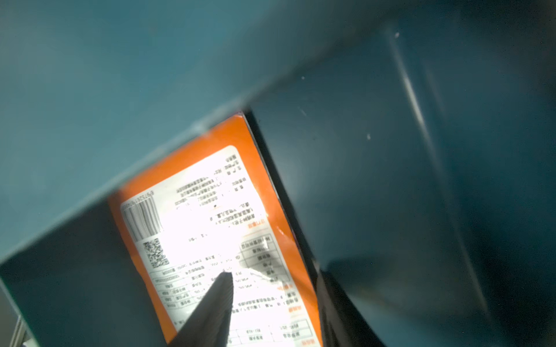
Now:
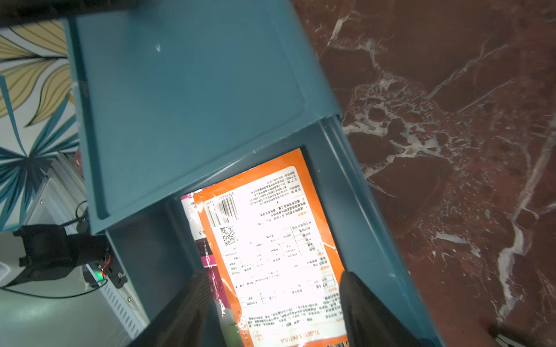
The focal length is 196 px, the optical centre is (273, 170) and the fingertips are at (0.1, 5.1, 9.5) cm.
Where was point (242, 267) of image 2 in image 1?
[177, 299]
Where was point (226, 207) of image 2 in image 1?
[146, 213]
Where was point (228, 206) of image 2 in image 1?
[148, 212]
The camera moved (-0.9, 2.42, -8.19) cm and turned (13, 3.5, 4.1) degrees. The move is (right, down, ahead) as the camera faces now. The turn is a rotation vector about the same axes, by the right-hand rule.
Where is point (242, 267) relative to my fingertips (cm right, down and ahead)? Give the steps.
Match in image 1: (177, 299)
Lens distortion: small
With the camera's turn undone = (177, 299) rotated by (-13, -3.5, -4.1) degrees = (152, 392)
Disparity in y = 392 - 267 = 125 px
Pixels from centre = 392 - 170 = 222 px
Depth = (focal length * move down - pixels from centre * move ahead) / disparity = (196 * 2.42 - 222 * (-8.19)) / 125 = (474.32 - (-1818.18)) / 125 = 2292.5 / 125 = 18.3 cm
Right of the camera: about -2.9 cm
Down from the camera: about 8.5 cm
From the fingertips = (right, down, depth) - fingertips = (-2.9, 8.5, 18.3) - (0.1, 5.1, 9.5) = (-3.0, 3.4, 8.8) cm
Between the fingers? no
